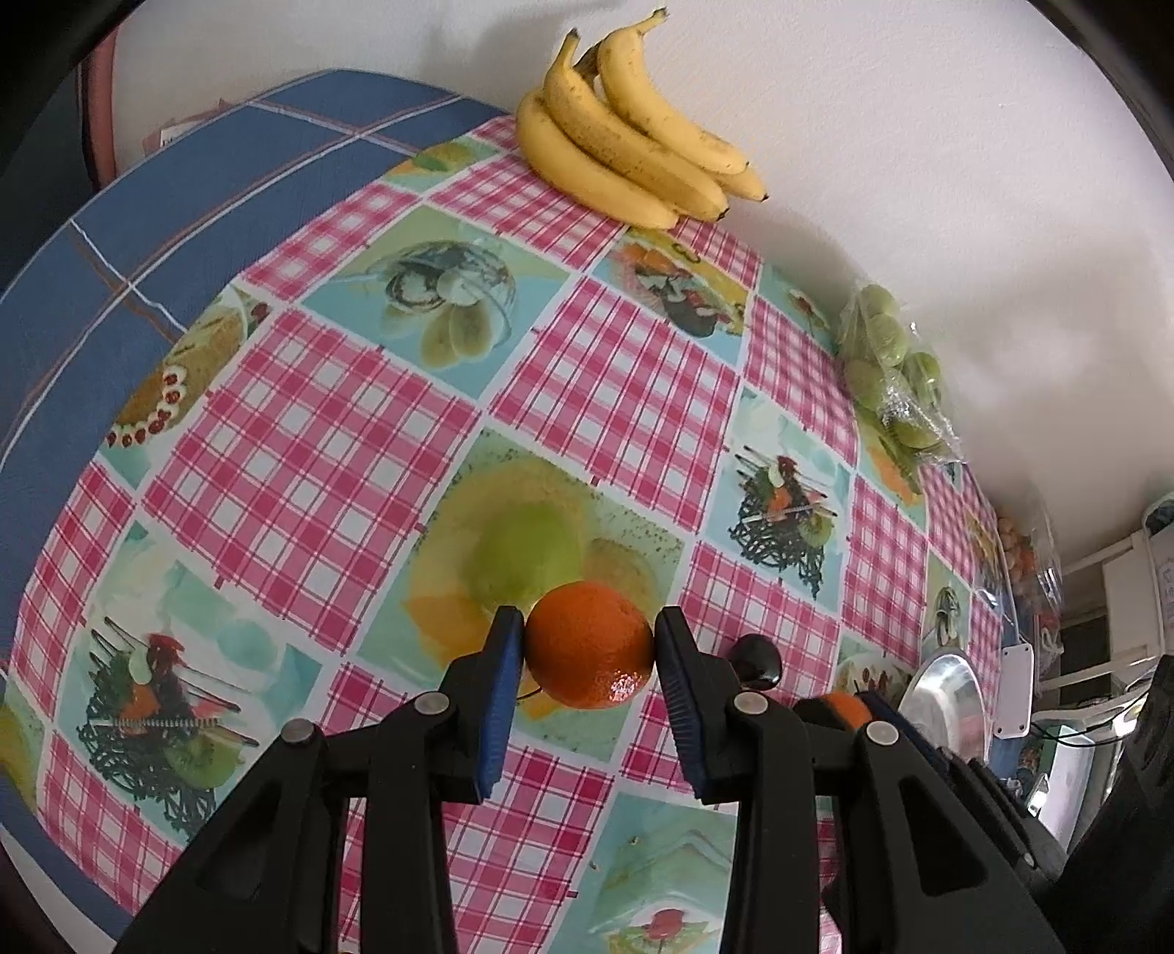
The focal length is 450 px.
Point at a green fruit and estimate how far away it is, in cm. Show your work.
Location: (527, 551)
Opposite edges: (470, 590), (571, 526)
Span in pixels = √((571 - 470)² + (590 - 526)²) = 120 px
True span ≈ 4.4 cm
Depth = focal length × true span / span in pixels = 450 × 4.4 / 120 = 16.5 cm
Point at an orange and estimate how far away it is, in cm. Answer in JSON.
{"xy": [588, 641], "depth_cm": 10.8}
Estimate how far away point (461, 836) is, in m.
0.135
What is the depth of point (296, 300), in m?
0.180
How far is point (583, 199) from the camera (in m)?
0.283
